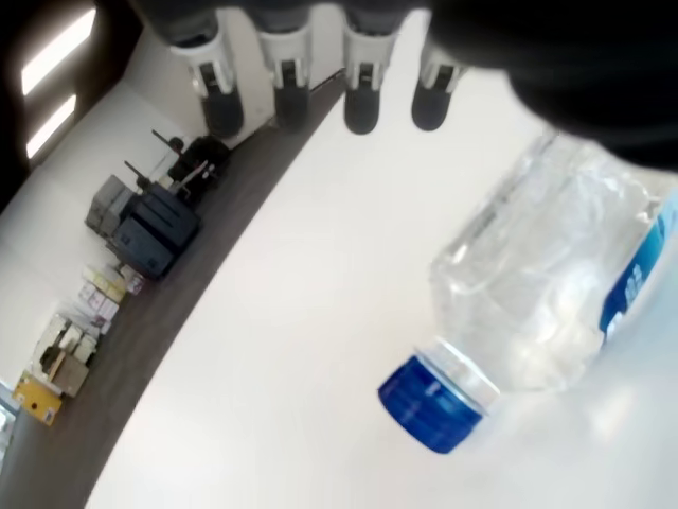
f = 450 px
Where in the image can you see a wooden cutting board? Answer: can't see any wooden cutting board
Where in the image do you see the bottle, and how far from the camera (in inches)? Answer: (552, 286), 4.4 inches
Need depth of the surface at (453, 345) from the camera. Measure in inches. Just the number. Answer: 4.9
